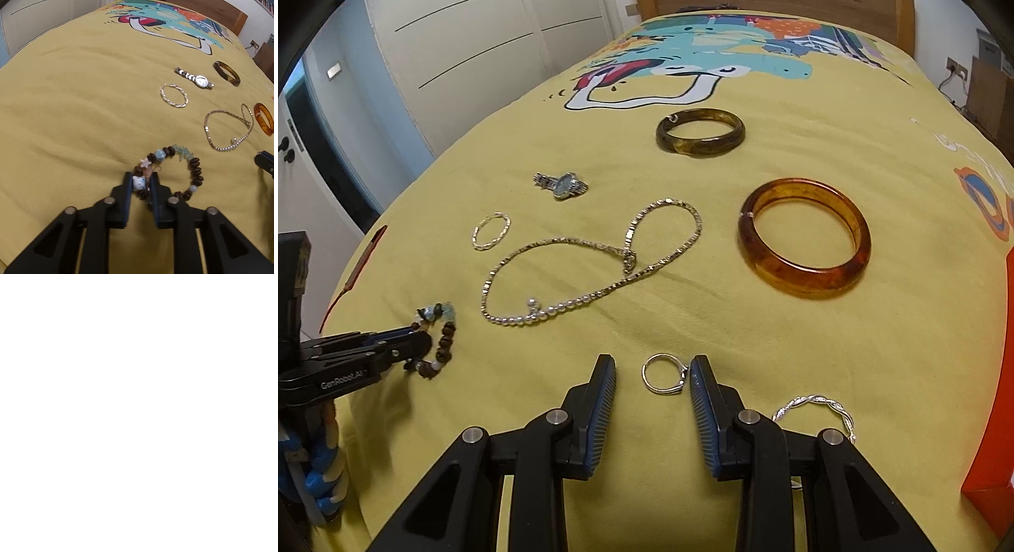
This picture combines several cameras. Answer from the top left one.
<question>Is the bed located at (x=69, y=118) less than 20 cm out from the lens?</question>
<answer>Yes</answer>
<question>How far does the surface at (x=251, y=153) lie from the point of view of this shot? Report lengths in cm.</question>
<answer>13.6 cm, roughly.</answer>
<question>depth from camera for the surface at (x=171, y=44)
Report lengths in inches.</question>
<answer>It's about 9.4 in away.</answer>
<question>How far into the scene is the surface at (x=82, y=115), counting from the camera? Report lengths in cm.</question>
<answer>The camera is 13.1 cm from the surface at (x=82, y=115).</answer>
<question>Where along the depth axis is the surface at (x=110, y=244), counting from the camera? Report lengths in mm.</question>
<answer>Approximately 81 mm.</answer>
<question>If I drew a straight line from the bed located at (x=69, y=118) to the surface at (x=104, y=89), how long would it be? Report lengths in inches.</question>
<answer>Straight line: 2.2 in.</answer>
